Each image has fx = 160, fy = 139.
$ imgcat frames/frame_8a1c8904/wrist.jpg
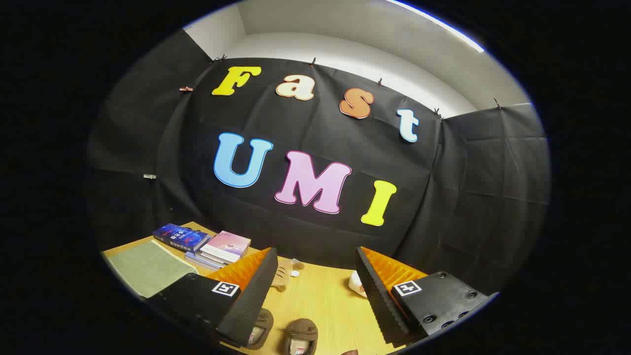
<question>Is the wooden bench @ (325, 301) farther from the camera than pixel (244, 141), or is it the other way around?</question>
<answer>pixel (244, 141)</answer>
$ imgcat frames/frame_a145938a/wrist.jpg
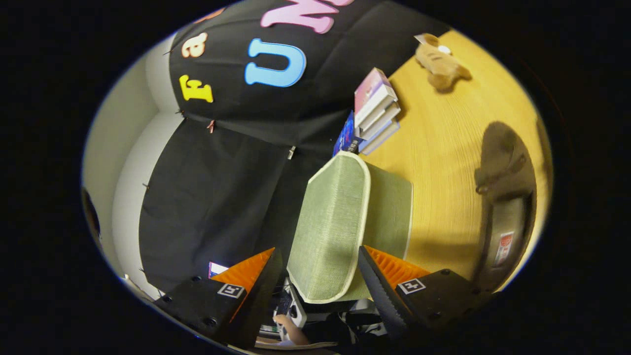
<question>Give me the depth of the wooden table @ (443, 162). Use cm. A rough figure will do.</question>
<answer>~23 cm</answer>
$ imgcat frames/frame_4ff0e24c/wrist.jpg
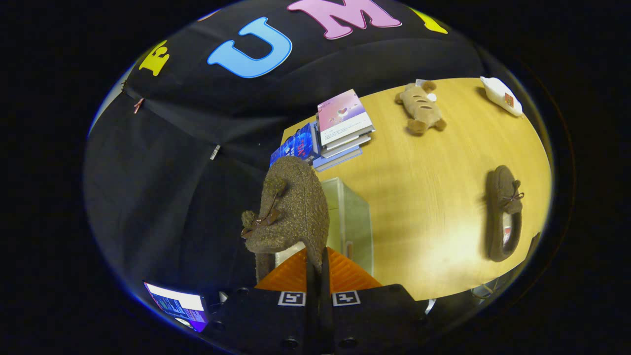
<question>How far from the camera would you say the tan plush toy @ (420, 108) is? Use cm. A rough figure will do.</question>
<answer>~35 cm</answer>
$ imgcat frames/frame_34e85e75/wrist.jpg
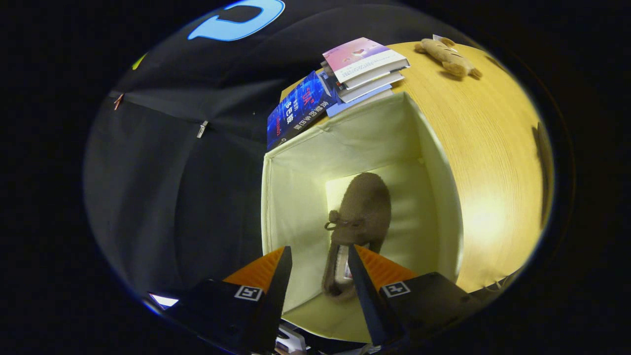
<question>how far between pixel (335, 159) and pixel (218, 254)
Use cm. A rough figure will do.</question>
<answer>~74 cm</answer>
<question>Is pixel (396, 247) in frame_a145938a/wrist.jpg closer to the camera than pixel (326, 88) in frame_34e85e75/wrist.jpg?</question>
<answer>yep</answer>
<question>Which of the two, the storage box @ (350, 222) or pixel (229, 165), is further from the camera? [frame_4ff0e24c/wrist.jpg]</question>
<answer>pixel (229, 165)</answer>
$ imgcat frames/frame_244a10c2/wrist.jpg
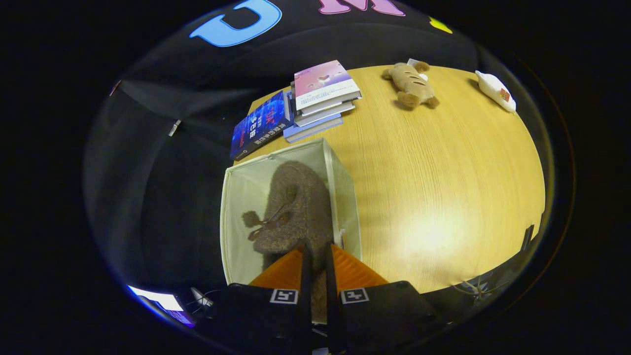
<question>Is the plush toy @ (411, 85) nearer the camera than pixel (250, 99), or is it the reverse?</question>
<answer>the plush toy @ (411, 85)</answer>
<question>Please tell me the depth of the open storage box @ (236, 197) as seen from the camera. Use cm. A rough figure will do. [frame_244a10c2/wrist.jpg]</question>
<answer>~28 cm</answer>
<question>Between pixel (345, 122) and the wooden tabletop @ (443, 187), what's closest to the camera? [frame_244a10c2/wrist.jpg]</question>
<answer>the wooden tabletop @ (443, 187)</answer>
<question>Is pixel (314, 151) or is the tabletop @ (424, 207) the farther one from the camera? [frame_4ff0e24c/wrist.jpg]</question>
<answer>pixel (314, 151)</answer>
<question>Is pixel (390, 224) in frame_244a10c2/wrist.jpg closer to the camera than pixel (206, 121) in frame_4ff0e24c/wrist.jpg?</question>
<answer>yep</answer>
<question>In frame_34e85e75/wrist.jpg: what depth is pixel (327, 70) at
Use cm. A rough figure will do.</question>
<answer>~35 cm</answer>
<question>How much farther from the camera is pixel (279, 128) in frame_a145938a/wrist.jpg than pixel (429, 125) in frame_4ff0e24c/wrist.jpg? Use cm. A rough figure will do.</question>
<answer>72 cm</answer>
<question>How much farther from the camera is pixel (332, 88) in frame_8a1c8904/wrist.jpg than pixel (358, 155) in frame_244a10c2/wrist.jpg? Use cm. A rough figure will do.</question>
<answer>53 cm</answer>
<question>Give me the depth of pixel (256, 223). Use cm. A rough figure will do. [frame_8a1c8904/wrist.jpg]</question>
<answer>~83 cm</answer>
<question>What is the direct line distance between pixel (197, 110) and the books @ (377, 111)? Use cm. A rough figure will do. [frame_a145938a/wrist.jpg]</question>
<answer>~142 cm</answer>
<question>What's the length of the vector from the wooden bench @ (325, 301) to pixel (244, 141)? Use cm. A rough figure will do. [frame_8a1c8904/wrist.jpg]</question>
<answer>~99 cm</answer>
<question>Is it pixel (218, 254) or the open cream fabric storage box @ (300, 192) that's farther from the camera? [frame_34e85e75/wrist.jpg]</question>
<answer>pixel (218, 254)</answer>
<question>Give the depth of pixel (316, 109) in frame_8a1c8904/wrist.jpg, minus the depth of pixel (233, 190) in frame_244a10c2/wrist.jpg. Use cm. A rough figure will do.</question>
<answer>61 cm</answer>
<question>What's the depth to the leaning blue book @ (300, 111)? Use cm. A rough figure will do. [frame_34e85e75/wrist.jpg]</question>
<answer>~37 cm</answer>
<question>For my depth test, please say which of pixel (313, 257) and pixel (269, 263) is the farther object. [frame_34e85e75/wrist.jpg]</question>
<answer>pixel (313, 257)</answer>
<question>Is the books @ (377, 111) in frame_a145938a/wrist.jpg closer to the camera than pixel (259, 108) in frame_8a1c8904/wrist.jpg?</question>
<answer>yep</answer>
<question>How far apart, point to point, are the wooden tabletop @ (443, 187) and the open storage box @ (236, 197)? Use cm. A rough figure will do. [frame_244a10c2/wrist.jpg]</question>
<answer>~42 cm</answer>
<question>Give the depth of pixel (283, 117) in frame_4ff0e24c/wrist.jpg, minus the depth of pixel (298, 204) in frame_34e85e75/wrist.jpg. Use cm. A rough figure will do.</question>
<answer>55 cm</answer>
